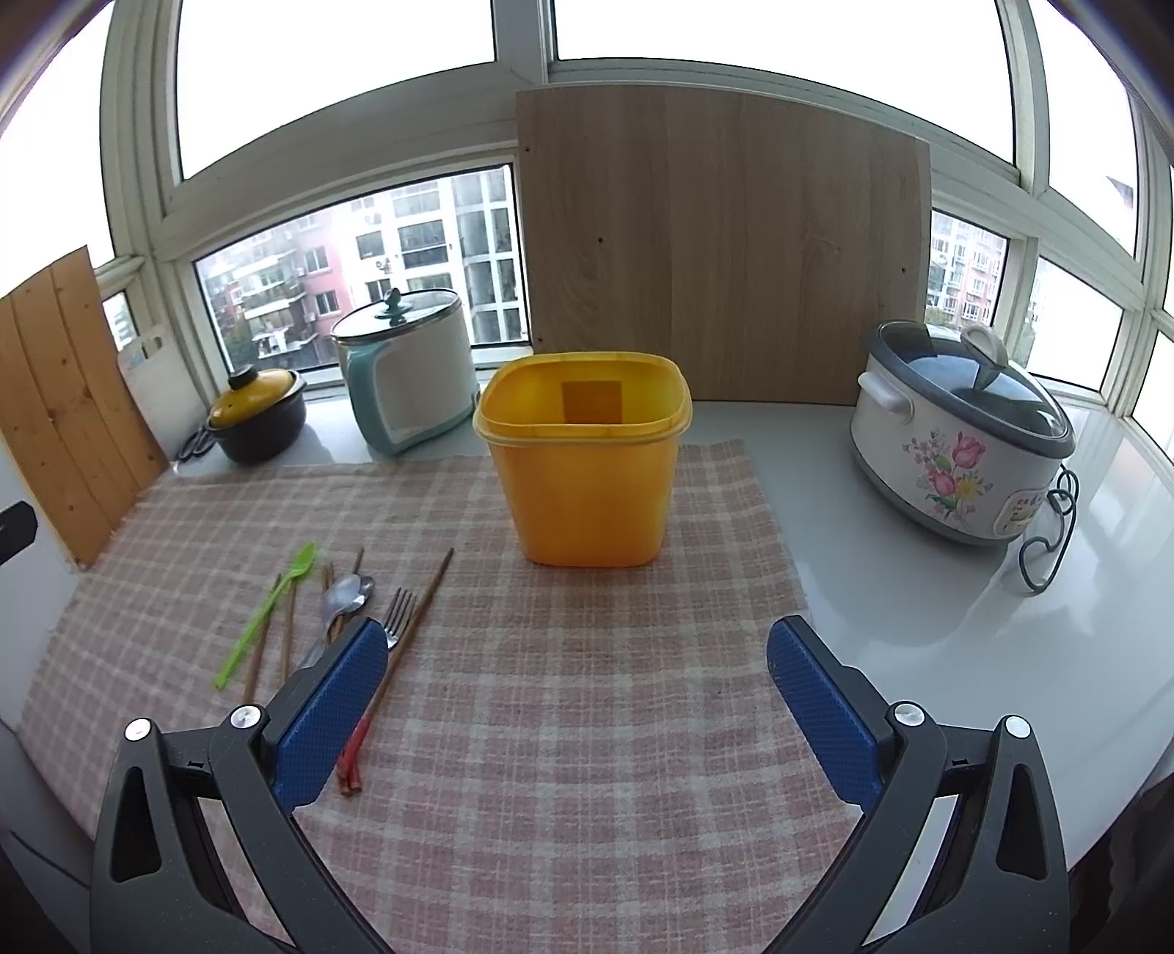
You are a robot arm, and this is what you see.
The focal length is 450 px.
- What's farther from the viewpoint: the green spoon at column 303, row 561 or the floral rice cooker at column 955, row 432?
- the green spoon
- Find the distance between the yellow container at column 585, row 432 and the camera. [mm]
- 266 millimeters
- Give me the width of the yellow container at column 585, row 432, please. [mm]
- 119 millimeters
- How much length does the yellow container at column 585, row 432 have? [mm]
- 170 millimeters
